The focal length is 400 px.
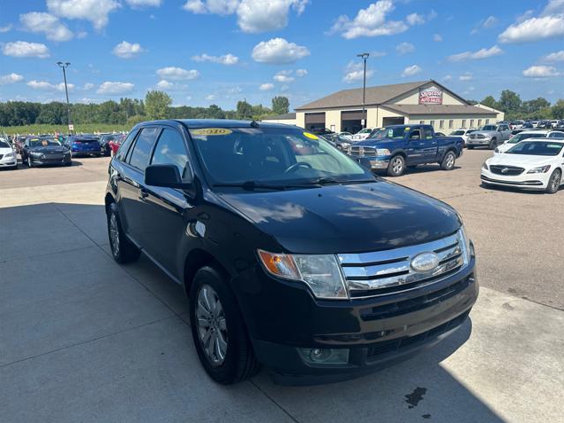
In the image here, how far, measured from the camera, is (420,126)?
16144 millimetres

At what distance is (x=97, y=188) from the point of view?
42.0 feet

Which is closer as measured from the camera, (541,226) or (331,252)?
(331,252)

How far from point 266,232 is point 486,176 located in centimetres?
1138

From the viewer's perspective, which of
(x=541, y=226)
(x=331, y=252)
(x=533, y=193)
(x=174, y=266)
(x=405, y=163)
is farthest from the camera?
(x=405, y=163)

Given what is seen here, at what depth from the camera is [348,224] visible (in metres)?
2.41

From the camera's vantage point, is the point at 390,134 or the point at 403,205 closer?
the point at 403,205

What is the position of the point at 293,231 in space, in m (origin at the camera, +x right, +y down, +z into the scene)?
(0.06, 0.12, 2.32)

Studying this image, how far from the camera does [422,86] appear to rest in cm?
5746

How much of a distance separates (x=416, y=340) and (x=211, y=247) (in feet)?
4.68

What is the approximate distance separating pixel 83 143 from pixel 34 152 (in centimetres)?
698

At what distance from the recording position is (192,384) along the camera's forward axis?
2.84 m

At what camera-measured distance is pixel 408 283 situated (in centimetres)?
232

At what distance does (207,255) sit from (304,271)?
872 millimetres

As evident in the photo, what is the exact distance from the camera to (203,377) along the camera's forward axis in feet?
9.56

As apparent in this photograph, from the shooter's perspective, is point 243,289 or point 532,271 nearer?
point 243,289

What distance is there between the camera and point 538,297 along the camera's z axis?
171 inches

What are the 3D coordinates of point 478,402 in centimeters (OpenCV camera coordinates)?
(132, 128, 267)

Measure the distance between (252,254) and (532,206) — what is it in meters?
9.48

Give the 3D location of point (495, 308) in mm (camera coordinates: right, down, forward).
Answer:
(2174, 985, 4069)

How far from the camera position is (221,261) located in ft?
8.40

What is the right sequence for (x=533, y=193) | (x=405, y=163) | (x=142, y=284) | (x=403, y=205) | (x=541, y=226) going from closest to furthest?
(x=403, y=205) → (x=142, y=284) → (x=541, y=226) → (x=533, y=193) → (x=405, y=163)

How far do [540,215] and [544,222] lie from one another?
76cm
